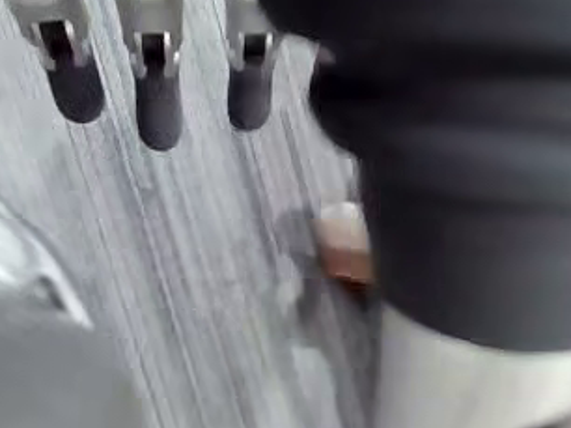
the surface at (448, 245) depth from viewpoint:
68 mm
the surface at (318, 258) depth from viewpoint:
723 mm
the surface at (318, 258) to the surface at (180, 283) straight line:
188 mm
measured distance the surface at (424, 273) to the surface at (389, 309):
12 mm
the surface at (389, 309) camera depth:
81 mm
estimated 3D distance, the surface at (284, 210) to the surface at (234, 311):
138 mm
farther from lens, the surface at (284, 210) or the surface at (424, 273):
The surface at (284, 210)
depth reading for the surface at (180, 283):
625 mm
